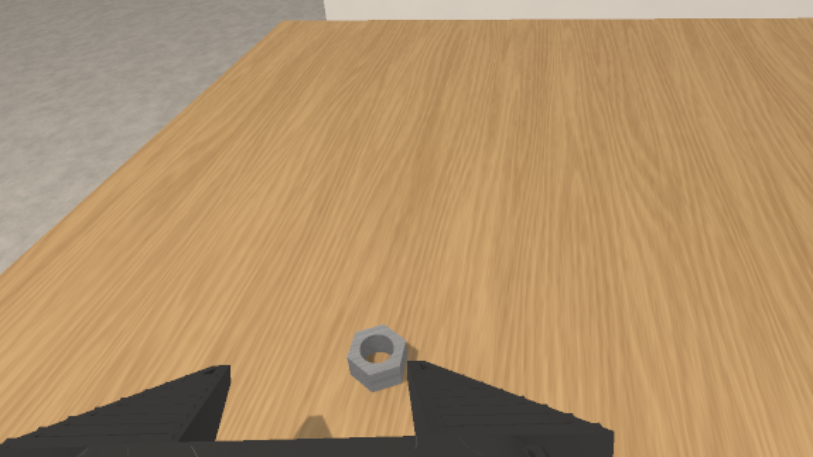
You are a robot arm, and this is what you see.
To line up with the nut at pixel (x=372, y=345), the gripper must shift right.
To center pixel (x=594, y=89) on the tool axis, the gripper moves 17.1cm right and 7.3cm up.
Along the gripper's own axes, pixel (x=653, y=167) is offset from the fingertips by 16.7cm right, 3.5cm up and 13.1cm forward.
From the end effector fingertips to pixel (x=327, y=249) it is 10.4cm.
